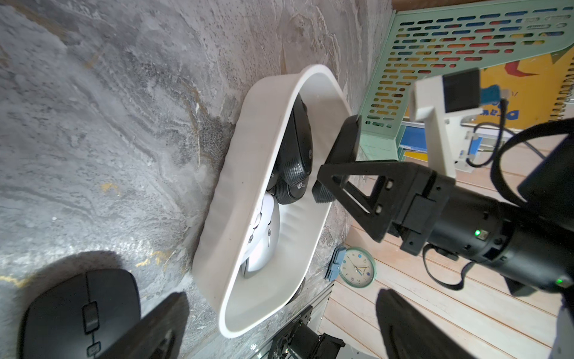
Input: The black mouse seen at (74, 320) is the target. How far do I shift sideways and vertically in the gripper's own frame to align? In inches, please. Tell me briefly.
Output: Go 5.1 inches to the left and 1.6 inches down.
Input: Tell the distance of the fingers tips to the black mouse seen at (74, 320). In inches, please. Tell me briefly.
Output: About 5.3 inches from the black mouse seen at (74, 320).
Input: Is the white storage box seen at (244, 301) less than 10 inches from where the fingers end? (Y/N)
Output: Y
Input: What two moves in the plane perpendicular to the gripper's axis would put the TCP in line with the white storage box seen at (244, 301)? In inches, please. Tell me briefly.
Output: It's 1.6 inches to the left and 4.7 inches down.
